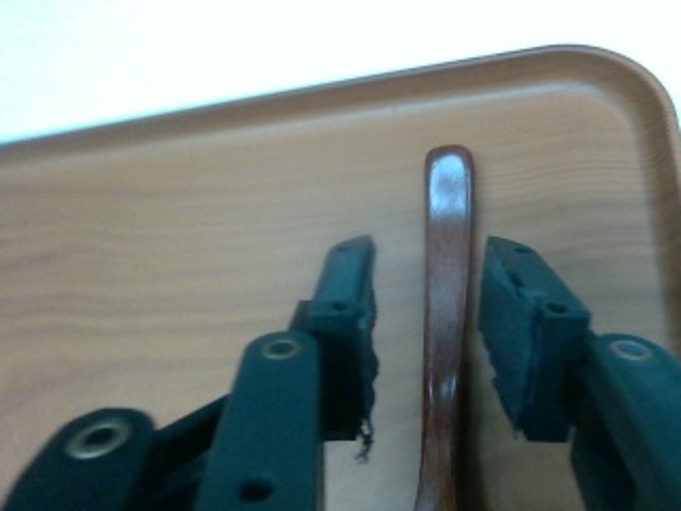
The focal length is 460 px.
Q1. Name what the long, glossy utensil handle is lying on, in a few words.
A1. on a wood-grain tray

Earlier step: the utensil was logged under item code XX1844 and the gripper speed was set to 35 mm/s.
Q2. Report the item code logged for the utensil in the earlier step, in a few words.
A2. item code XX1844

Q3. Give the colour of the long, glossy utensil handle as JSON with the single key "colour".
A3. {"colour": "reddish-brown"}

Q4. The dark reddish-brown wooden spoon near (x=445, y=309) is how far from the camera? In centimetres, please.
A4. I'd estimate 13.5 cm.

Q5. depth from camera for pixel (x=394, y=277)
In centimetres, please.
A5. The depth is 14.8 cm.

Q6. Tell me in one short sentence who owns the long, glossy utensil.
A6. I can't tell who owns it from the photo.

